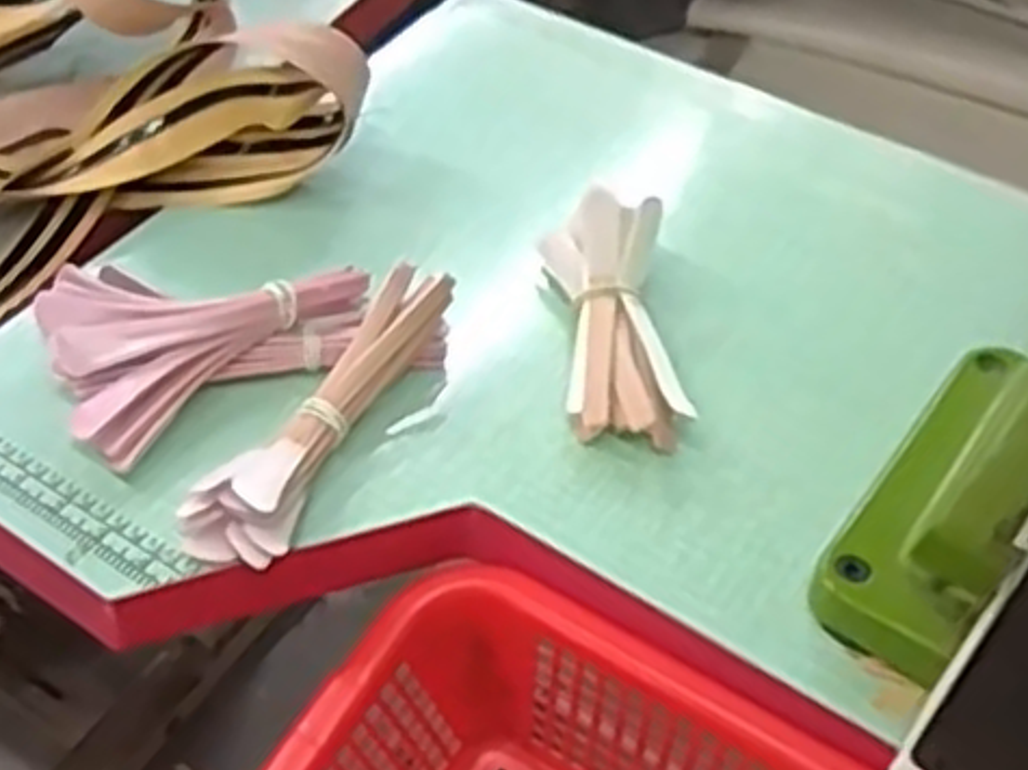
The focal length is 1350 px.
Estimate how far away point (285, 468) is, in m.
0.585
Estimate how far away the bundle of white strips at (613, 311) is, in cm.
65.1
